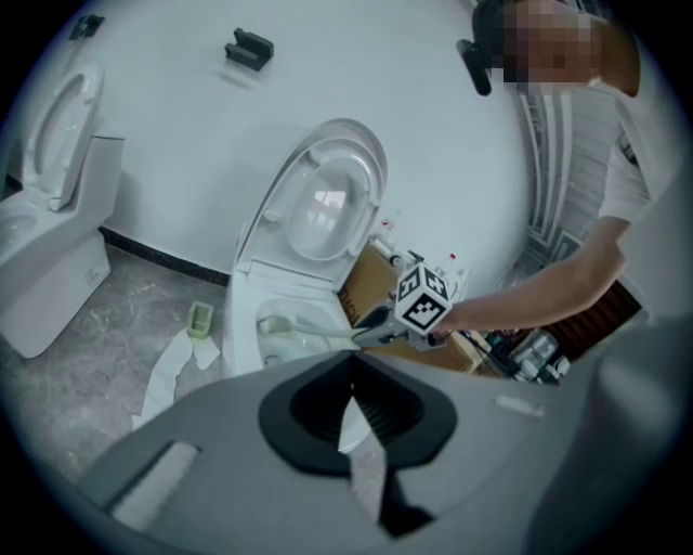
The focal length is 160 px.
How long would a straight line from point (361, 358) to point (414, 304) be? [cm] About 15.9 cm.
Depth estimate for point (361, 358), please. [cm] About 9.6 cm.
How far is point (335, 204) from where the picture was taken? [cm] About 53.4 cm.
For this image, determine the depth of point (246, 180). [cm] About 58.3 cm.
